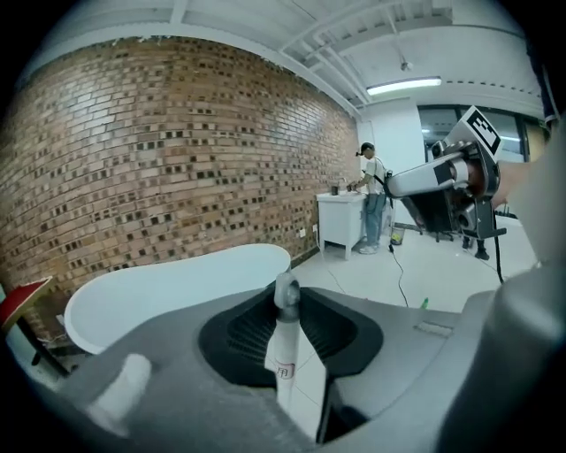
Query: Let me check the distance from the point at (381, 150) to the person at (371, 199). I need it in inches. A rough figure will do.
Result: 64 inches
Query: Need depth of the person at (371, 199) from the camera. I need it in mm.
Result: The person at (371, 199) sits about 1562 millimeters away.
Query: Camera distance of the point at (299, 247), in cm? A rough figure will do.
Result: 161 centimeters, roughly.
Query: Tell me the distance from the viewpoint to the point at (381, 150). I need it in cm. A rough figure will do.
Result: About 222 centimeters from the camera.
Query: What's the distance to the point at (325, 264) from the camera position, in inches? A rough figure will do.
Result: 62 inches or so.
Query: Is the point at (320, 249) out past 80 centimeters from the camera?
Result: Yes.
